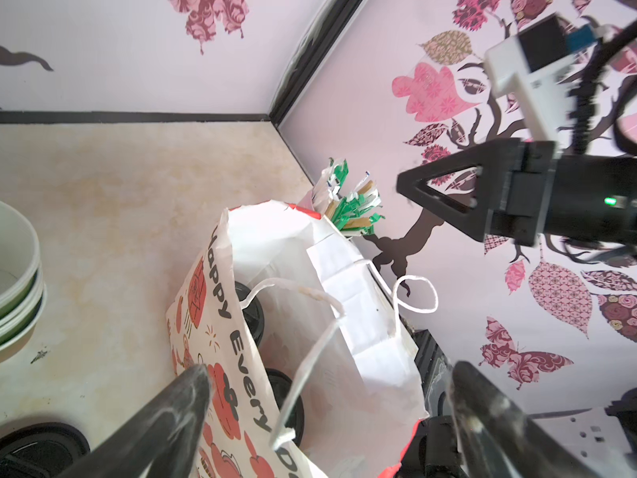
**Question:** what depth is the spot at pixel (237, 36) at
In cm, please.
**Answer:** Approx. 54.0 centimetres

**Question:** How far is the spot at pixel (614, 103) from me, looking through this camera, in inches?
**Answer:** Approx. 16.2 inches

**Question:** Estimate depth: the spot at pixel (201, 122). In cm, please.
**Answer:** Approx. 61.2 centimetres

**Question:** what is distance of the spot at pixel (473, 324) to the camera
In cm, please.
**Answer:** Approx. 66.8 centimetres

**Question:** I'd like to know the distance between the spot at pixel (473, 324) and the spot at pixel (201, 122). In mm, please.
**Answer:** Approx. 801 millimetres

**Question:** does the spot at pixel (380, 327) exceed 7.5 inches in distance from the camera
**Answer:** Yes

